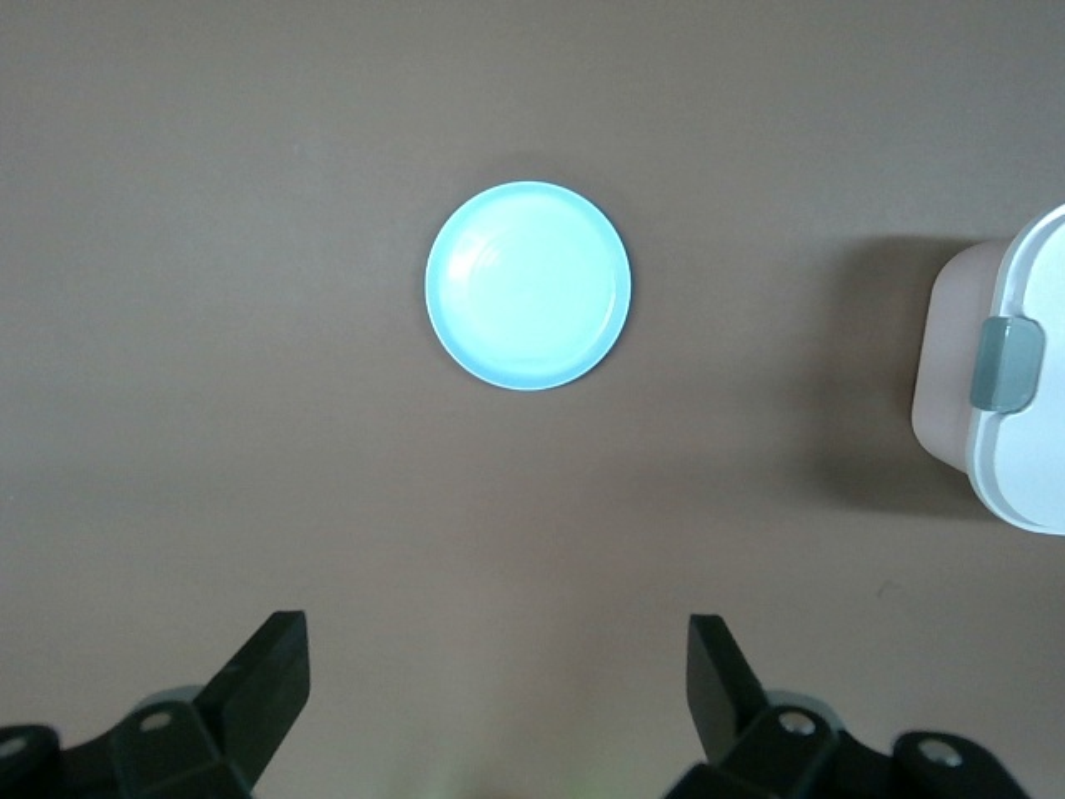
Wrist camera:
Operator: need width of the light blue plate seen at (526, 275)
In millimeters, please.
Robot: Around 184 millimeters
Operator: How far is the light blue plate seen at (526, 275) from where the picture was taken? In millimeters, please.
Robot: Around 588 millimeters
